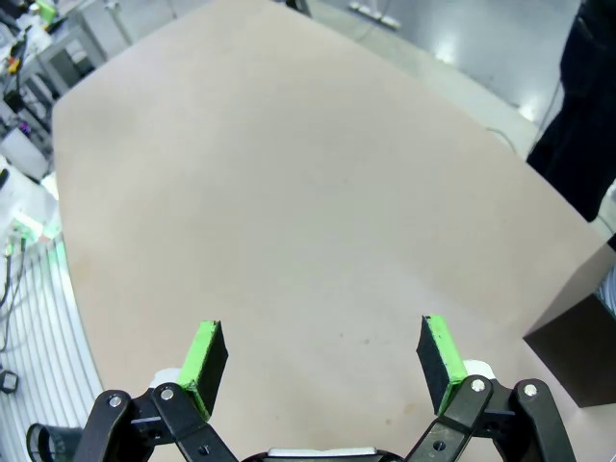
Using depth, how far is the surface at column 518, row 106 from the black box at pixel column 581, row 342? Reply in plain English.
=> The surface at column 518, row 106 and the black box at pixel column 581, row 342 sit about 180.8 cm from each other.
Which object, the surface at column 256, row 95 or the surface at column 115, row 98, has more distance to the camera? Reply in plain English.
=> When the surface at column 256, row 95 and the surface at column 115, row 98 are compared by camera distance, the farther is the surface at column 115, row 98.
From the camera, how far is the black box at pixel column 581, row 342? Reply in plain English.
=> The estimated depth of the black box at pixel column 581, row 342 from the camera is 21.3 cm.
